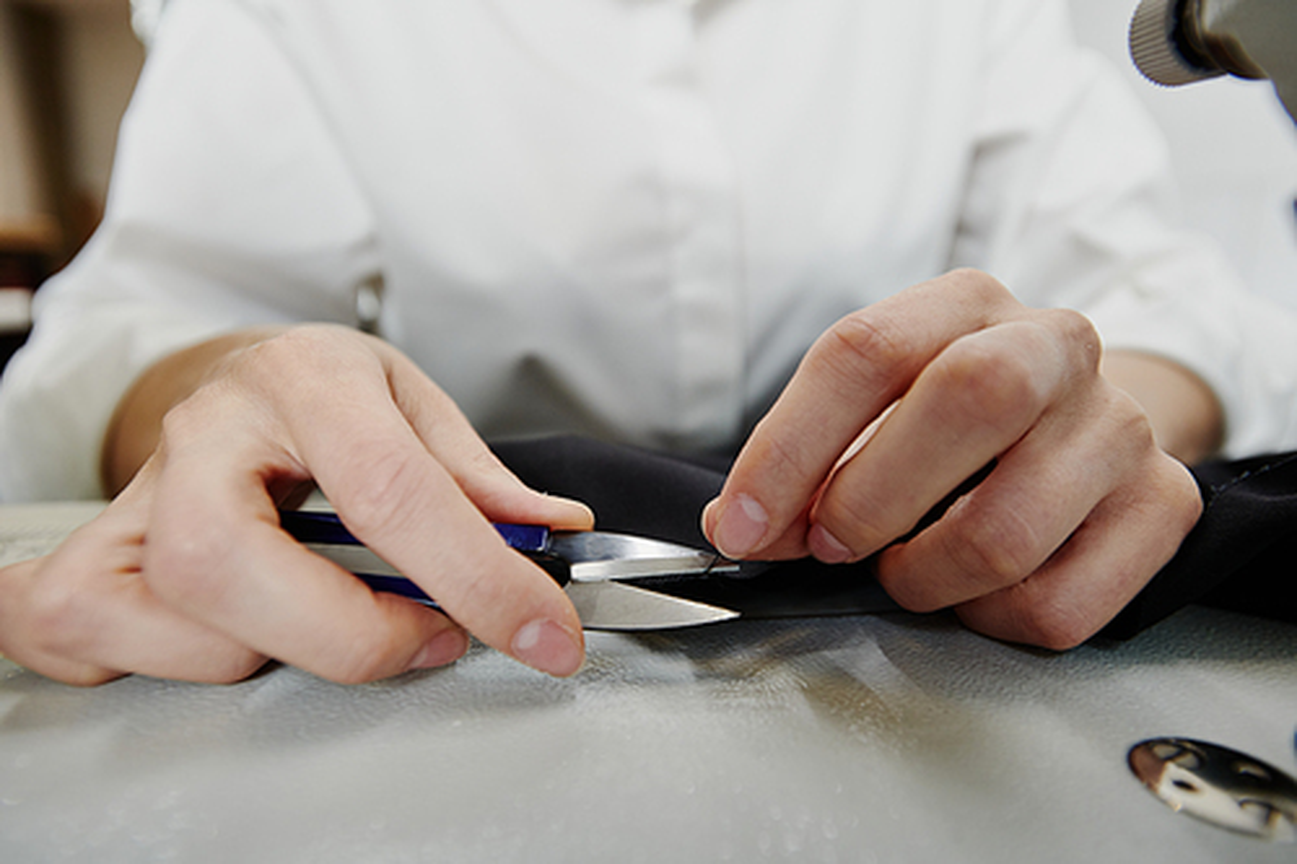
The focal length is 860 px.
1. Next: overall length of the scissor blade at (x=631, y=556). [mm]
38
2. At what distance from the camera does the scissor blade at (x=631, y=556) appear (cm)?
17.4
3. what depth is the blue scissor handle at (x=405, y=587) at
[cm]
16.5
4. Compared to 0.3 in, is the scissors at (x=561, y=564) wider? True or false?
true
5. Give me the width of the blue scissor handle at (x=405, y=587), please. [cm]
2.1
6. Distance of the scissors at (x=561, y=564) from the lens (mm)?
169
